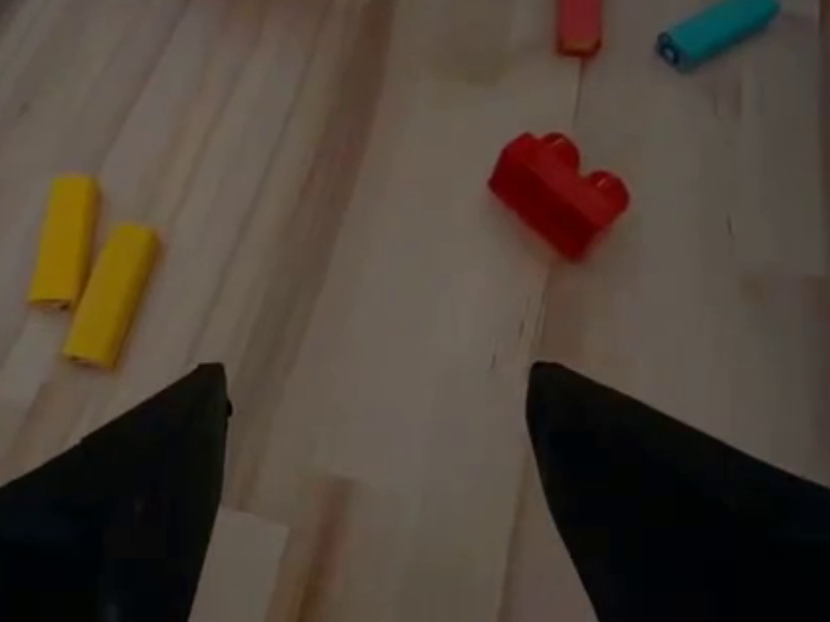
Prompt: Identify whether the small blue block at [741, 14] is left or right of the gripper in the image. Tell me briefly.
Response: Right for the small blue block at [741, 14].

Prompt: Identify whether the red block at [569, 203] is left or right of the gripper in the image. Tell me briefly.
Response: Right for the red block at [569, 203].

Prompt: vertical offset of the small blue block at [741, 14] from the tool axis in the gripper's frame? Tell me briefly.
Response: Target offset 7.9 centimetres up.

Prompt: fingertips to the small blue block at [741, 14], forward component along the gripper's axis only? Tell me briefly.
Response: 31.8 centimetres along the approach axis.

Prompt: What is the distance between the camera and the red block at [569, 203]? Tell me briefly.
Response: The red block at [569, 203] sits about 30.8 centimetres away.

